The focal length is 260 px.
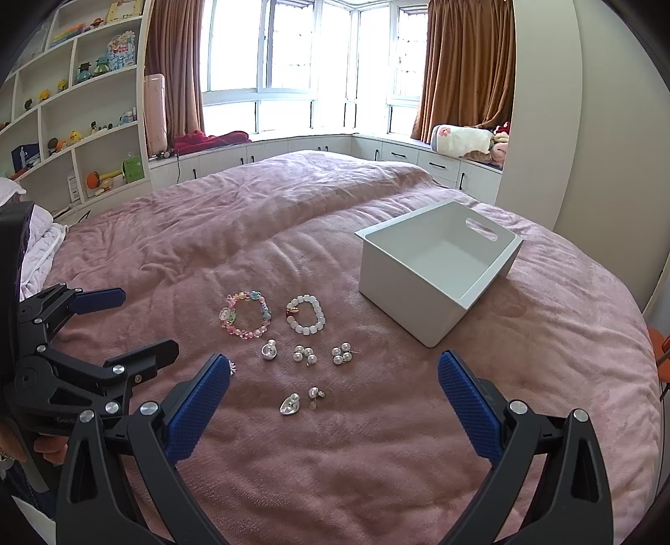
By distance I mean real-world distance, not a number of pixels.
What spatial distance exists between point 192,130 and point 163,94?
396mm

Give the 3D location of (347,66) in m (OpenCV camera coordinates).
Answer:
(0.141, -2.523, 2.278)

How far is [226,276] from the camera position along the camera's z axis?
398mm

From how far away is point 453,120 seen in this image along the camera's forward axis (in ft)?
5.88

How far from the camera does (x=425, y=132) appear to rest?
196.4 cm

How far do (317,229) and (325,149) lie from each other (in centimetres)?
179.0

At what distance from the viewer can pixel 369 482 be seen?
0.627 ft

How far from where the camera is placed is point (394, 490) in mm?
181

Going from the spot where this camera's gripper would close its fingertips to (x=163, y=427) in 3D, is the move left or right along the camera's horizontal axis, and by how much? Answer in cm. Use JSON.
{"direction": "left", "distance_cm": 5.7}

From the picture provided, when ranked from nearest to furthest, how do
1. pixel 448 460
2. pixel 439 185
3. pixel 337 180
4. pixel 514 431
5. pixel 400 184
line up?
pixel 514 431 < pixel 448 460 < pixel 337 180 < pixel 400 184 < pixel 439 185

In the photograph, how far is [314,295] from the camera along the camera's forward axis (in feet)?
1.29

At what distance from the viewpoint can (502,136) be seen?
1282 mm

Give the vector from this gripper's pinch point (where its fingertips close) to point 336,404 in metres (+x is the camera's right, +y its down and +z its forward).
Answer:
(0.001, 0.107, 0.140)

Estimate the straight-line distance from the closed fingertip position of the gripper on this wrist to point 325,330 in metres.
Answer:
0.22

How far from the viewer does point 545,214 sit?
986 mm

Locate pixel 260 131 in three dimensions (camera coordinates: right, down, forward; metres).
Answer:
(-0.721, -1.420, 2.114)

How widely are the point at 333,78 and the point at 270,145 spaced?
1.54m

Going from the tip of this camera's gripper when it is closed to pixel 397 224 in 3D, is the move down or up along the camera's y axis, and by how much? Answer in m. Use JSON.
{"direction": "up", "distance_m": 0.122}

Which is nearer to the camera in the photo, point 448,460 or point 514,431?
point 514,431

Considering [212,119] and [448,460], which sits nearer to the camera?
[448,460]

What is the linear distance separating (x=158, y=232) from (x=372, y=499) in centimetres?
73.0

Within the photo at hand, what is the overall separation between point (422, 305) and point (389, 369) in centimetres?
8.9

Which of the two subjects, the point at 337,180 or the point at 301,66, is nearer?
the point at 337,180

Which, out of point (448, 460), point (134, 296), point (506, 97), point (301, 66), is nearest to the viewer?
point (448, 460)

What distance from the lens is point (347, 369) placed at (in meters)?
0.30

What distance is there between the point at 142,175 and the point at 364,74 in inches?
104.57

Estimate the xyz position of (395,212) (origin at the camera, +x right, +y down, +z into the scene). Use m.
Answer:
(0.150, -0.167, 0.622)
